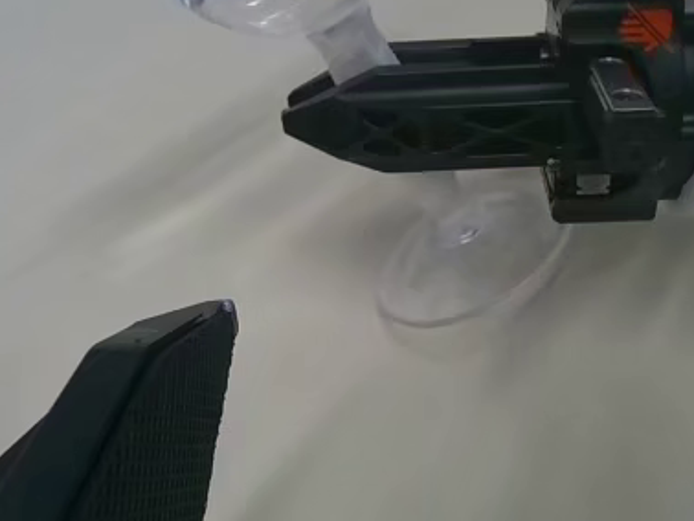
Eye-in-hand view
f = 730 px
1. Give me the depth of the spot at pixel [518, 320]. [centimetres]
22.4 cm, roughly.
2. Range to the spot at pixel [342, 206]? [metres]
Roughly 0.279 m from the viewpoint.
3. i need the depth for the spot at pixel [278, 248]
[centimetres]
That's 26.5 cm.
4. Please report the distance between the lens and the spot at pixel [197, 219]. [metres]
Estimated at 0.285 m.
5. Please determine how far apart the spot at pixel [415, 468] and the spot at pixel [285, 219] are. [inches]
Somewhere around 4.7 in.
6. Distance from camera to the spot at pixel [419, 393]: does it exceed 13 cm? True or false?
true
